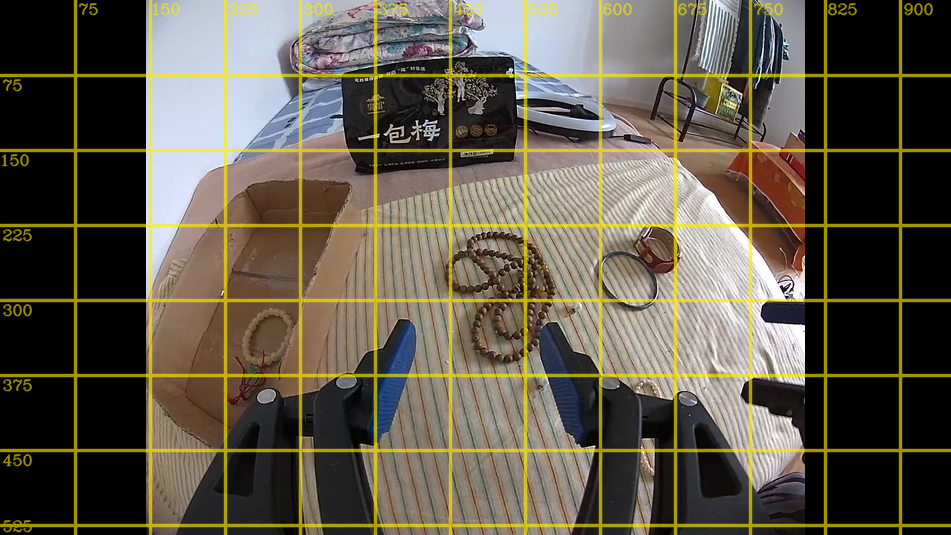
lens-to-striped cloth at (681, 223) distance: 31 cm
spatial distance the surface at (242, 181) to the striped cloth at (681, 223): 72 cm
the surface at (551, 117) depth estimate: 42 cm
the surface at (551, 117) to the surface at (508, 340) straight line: 39 cm
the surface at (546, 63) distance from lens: 135 cm
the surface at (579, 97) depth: 68 cm
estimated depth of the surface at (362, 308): 23 cm
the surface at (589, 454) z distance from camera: 16 cm
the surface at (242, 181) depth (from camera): 37 cm
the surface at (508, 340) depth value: 22 cm
